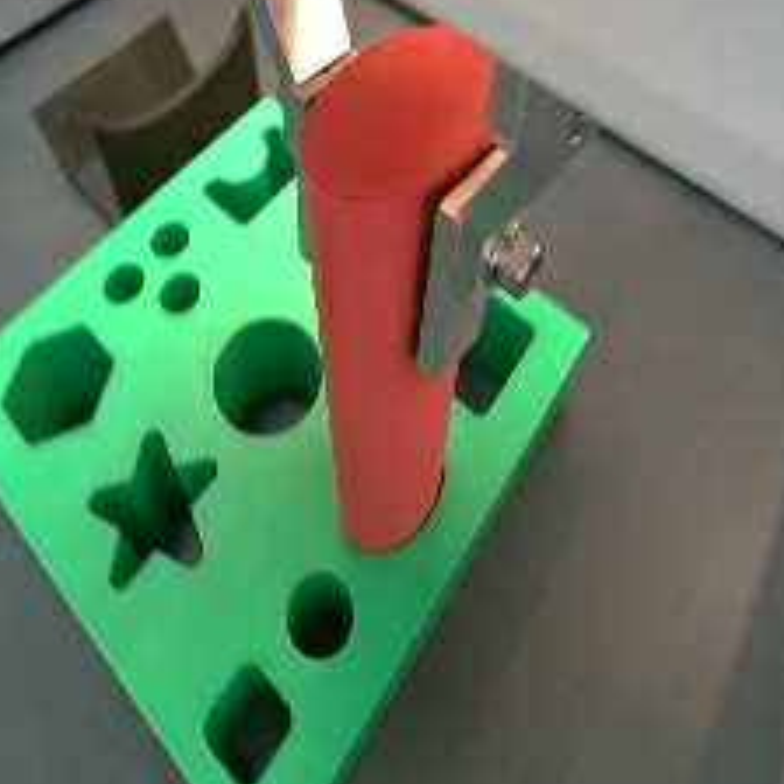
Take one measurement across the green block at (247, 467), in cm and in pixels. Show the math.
True size ~ 23.3 cm
Endpoints: (25, 309), (442, 605)
Apparent size = sqrt((442 - 25)**2 + (605 - 309)**2) = 511 px
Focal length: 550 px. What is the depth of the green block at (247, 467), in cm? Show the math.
Distance from the camera = focal length * true size / apparent size = 550 * 23.3 / 511 = 25.1 cm
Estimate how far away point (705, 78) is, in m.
0.061
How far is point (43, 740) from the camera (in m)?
0.243
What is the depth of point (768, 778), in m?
0.233
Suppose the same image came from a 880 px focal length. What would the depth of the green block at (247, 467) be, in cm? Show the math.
Distance from the camera = focal length * true size / apparent size = 880 * 23.3 / 511 = 40.1 cm
